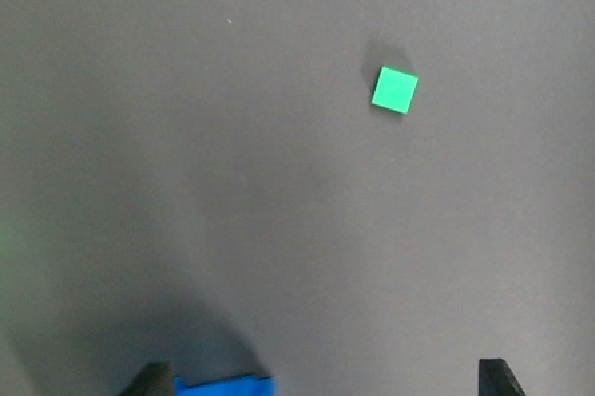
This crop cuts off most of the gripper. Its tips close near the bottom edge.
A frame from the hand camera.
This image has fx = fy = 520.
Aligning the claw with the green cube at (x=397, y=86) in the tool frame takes 4cm right and 14cm up.
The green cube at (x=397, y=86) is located 36cm from the end effector's fingertips.
